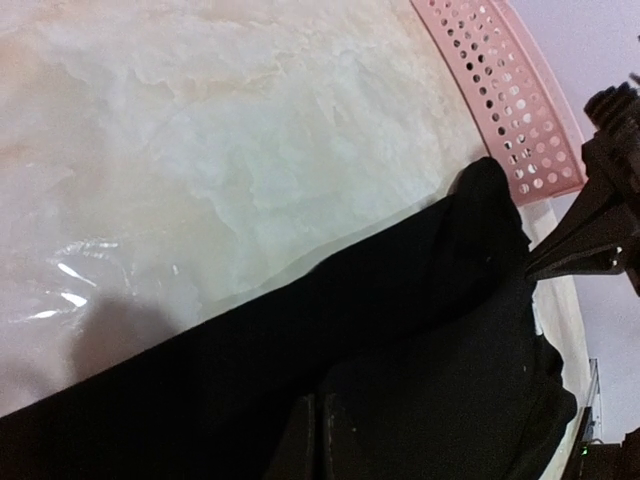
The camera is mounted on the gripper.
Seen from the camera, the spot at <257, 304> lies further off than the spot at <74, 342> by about 38 millimetres.
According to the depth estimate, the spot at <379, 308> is 153 millimetres from the camera.
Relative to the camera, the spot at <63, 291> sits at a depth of 86 millimetres.
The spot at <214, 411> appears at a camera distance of 100 millimetres.
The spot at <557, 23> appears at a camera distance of 365 millimetres.
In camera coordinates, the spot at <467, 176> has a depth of 235 millimetres.
